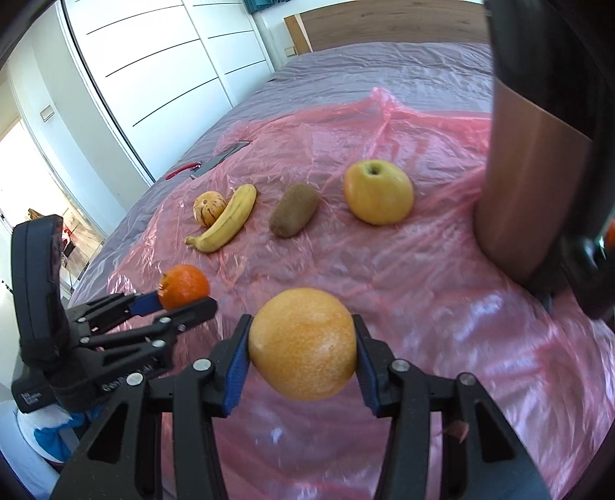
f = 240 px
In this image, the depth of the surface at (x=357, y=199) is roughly twenty-two centimetres.
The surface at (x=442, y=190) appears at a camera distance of twenty-one centimetres.
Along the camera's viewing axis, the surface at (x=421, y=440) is four centimetres out.
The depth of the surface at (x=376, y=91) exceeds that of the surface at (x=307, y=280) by eleven centimetres.
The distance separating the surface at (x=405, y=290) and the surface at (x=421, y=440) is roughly fourteen centimetres.
